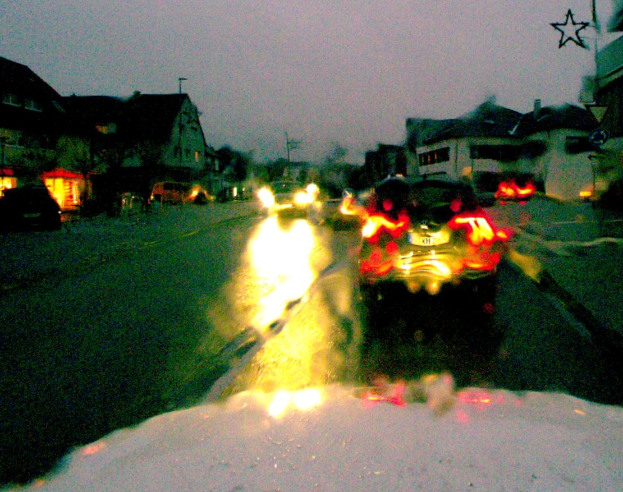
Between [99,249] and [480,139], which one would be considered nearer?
[99,249]

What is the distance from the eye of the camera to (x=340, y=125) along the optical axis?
19172mm

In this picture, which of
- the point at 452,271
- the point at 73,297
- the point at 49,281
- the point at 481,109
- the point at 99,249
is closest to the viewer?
the point at 452,271

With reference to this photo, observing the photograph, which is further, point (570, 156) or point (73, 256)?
point (570, 156)

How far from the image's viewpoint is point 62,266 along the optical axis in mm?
10454

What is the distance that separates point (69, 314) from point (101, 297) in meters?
0.83

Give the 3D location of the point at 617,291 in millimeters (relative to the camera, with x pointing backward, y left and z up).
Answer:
(-6803, -4052, -605)

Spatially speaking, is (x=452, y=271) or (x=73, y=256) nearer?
(x=452, y=271)

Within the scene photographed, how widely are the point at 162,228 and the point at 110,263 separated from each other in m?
7.40

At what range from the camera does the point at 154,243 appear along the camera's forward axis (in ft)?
46.4

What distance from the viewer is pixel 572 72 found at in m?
15.4

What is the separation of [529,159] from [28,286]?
5728 cm

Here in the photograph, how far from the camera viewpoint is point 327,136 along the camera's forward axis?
19352 mm

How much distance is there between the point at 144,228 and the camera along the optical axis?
59.1 feet

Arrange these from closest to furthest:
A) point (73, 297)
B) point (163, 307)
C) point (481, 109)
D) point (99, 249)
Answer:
point (163, 307) < point (73, 297) < point (99, 249) < point (481, 109)

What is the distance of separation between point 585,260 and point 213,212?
2143cm

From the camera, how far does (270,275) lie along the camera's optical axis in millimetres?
9385

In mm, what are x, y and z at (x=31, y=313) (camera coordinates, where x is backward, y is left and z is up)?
(-7081, 3215, -734)

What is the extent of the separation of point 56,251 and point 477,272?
9443 millimetres

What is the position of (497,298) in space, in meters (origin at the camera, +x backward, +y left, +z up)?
(-6.33, -2.23, -0.61)

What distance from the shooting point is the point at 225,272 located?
9.75 m

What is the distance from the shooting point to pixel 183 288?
839cm

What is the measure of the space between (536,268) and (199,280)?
545 centimetres
